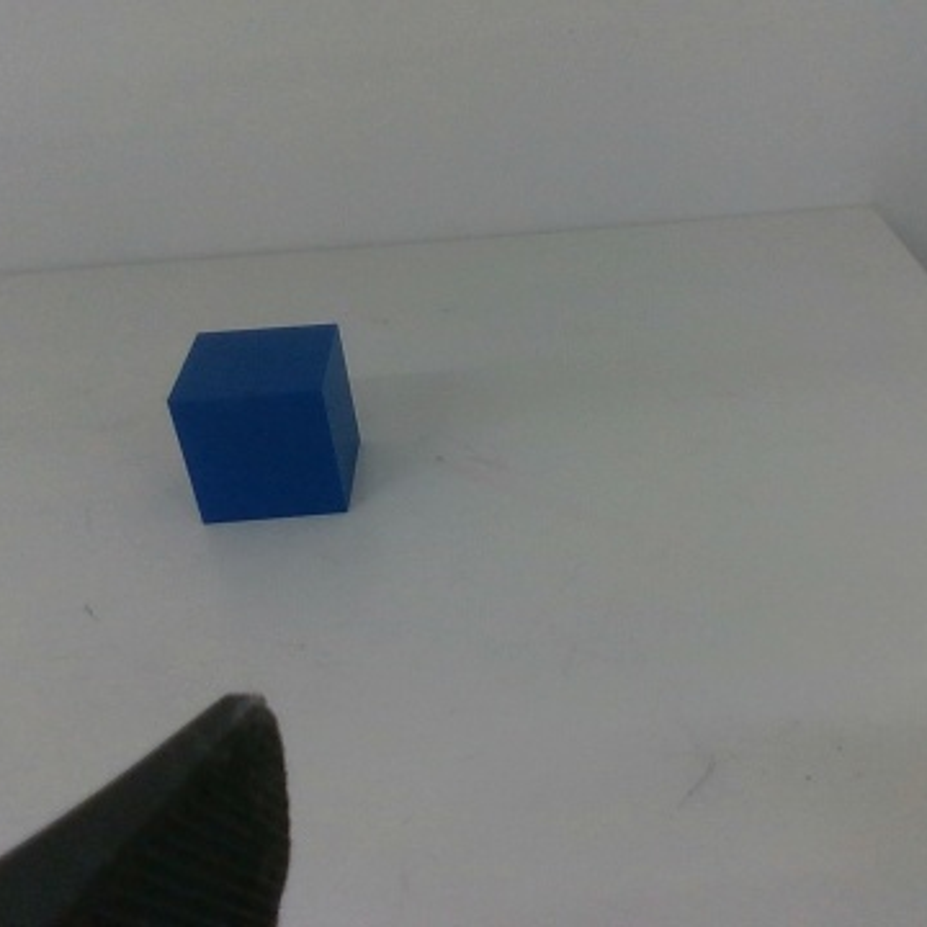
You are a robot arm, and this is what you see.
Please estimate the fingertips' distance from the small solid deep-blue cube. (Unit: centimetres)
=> 29.3
